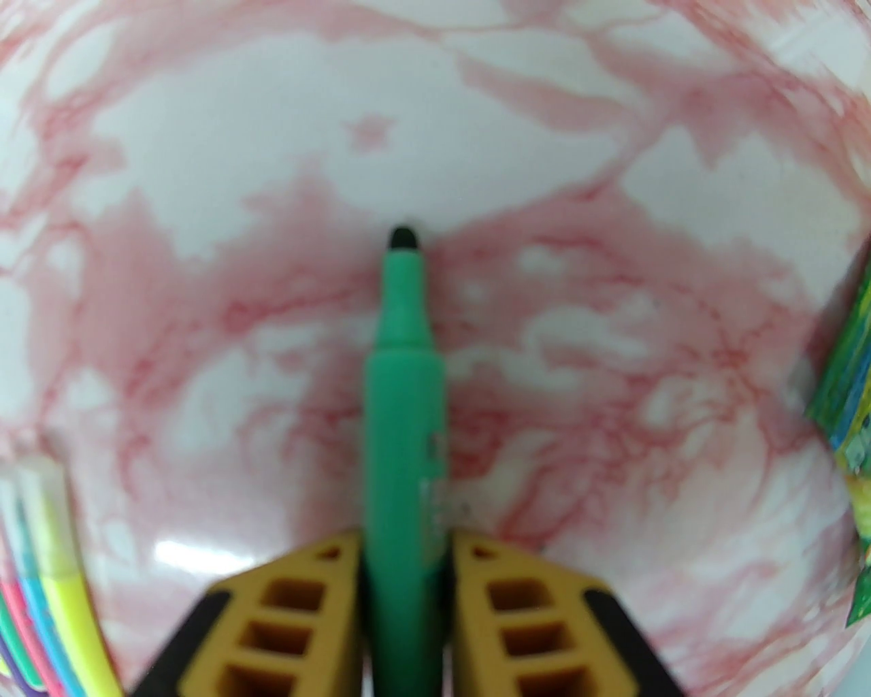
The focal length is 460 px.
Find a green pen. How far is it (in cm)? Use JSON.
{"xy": [403, 403], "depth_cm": 7.7}
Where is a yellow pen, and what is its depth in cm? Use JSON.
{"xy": [41, 475], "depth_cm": 9.4}
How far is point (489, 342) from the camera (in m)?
0.092
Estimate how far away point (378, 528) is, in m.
0.075
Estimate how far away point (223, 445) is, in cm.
9.3
